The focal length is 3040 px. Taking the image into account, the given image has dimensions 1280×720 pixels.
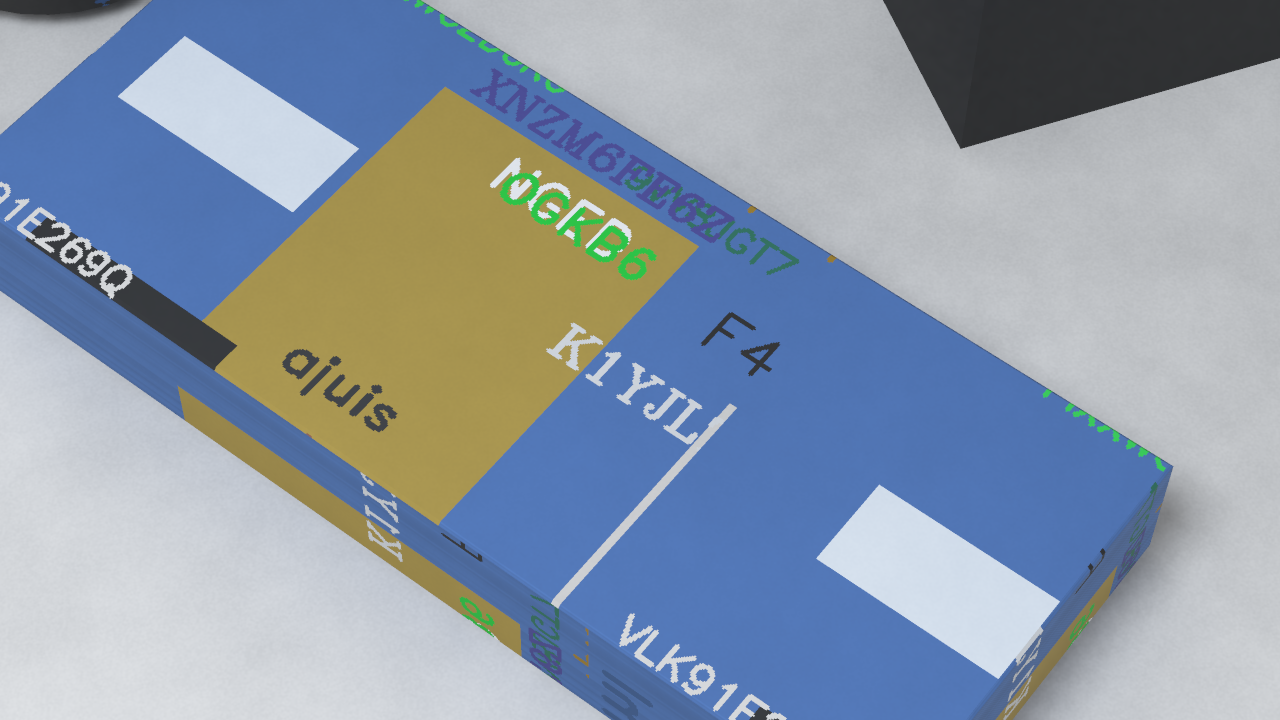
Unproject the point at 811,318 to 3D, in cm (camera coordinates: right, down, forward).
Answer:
(3.7, -0.9, 65.0)

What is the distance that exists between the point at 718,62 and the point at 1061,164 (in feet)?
0.282

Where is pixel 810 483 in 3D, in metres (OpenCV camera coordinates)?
(0.035, 0.025, 0.627)

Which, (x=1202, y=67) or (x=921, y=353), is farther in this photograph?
(x=1202, y=67)

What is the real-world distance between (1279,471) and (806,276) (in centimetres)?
11.4

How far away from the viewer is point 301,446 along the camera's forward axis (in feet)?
2.099

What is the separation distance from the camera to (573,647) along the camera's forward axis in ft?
2.035

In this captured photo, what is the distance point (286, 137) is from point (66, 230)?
5.3 centimetres

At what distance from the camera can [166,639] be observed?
644 millimetres

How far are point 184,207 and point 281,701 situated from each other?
0.111 m

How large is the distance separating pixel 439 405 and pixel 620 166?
0.073 m

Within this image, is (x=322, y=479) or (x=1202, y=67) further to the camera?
(x=1202, y=67)

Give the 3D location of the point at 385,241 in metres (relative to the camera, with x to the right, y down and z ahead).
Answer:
(-0.055, -0.026, 0.660)

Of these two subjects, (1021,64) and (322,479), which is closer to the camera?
(322,479)

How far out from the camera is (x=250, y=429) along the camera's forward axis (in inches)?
25.66

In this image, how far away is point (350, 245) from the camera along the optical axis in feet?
2.163

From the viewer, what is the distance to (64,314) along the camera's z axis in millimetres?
676

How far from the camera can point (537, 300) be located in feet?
2.138

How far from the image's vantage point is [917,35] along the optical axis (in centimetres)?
72.6

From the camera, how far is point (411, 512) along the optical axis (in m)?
0.626

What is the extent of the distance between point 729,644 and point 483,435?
0.230 feet
